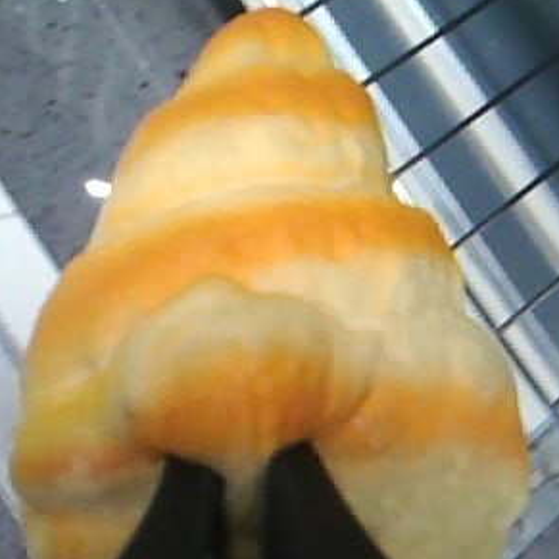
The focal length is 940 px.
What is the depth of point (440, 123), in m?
0.283
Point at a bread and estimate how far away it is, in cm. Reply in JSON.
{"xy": [256, 302], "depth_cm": 11.6}
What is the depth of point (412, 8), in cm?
28.8
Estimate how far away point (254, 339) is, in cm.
11.1
